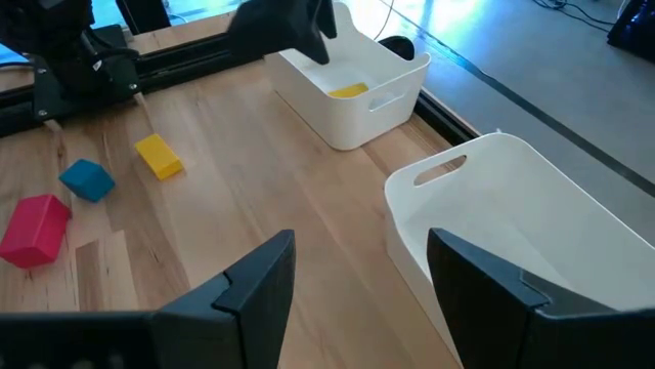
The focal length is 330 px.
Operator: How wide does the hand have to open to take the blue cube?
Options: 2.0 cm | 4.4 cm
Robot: 4.4 cm
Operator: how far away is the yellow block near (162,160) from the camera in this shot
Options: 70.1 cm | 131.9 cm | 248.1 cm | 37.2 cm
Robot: 37.2 cm
